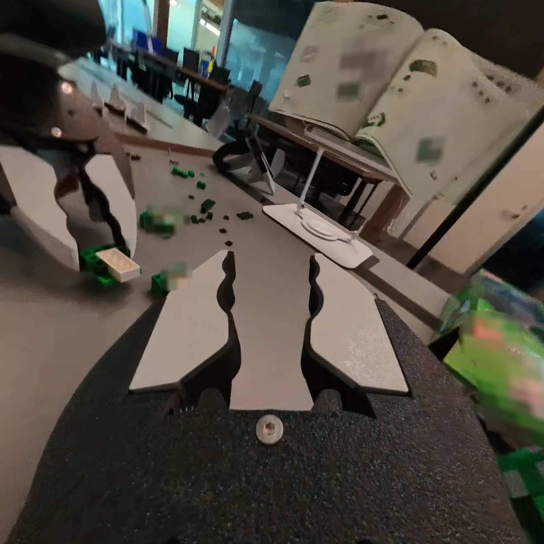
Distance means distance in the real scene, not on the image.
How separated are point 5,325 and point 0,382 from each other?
0.136ft

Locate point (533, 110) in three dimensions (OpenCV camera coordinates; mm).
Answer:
(359, -222, 314)

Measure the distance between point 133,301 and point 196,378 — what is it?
0.549ft

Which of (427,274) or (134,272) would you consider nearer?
(134,272)

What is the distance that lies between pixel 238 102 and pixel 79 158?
500.4 centimetres

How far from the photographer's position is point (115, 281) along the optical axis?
18.6cm

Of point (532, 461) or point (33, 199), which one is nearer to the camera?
point (532, 461)

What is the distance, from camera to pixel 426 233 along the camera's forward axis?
10.741 ft

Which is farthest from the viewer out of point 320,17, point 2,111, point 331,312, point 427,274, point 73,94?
point 427,274

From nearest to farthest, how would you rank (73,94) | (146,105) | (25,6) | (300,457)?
(300,457)
(25,6)
(73,94)
(146,105)

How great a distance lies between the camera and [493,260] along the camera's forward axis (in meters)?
2.91

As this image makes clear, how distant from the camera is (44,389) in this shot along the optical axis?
0.434 ft

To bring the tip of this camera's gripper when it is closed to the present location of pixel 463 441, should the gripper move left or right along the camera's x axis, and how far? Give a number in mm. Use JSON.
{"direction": "right", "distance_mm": 43}

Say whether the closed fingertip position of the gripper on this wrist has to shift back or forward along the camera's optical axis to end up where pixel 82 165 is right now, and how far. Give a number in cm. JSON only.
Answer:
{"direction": "forward", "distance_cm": 4.4}

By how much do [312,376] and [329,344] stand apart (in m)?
0.01

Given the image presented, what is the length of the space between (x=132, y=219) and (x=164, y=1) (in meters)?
5.71

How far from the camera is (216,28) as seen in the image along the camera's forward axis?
461.6 cm

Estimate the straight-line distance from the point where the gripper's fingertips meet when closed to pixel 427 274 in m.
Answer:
3.07

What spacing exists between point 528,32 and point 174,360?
21.77 inches

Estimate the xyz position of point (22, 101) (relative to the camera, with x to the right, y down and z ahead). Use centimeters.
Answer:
(-17.6, -12.0, 16.1)

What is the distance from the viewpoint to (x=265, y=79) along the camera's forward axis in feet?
14.53

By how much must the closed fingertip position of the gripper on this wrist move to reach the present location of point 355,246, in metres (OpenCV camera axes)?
(0.181, -0.046, 0.352)

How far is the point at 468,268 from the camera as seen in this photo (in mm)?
3081

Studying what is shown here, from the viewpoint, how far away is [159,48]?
2.96 metres

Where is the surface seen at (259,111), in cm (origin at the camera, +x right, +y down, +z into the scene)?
(-26.1, -326.0, 462.7)

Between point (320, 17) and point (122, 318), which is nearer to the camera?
point (122, 318)

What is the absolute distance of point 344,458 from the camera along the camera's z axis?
45 millimetres
